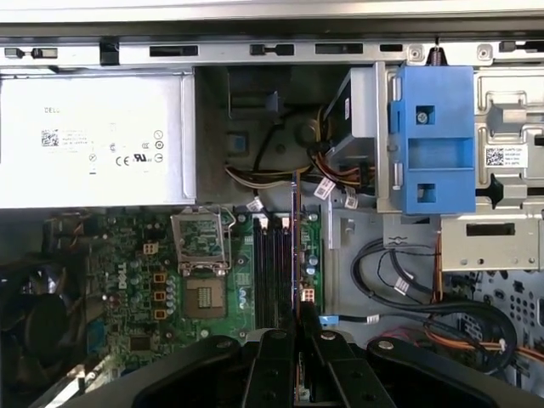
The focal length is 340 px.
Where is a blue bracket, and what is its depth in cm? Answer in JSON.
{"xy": [433, 141], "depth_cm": 18.9}
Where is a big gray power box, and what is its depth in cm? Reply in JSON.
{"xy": [94, 141], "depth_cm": 19.6}
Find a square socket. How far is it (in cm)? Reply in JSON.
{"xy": [204, 297], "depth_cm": 33.9}
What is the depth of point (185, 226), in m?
0.335
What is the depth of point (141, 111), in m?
0.196
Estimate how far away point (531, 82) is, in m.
0.194
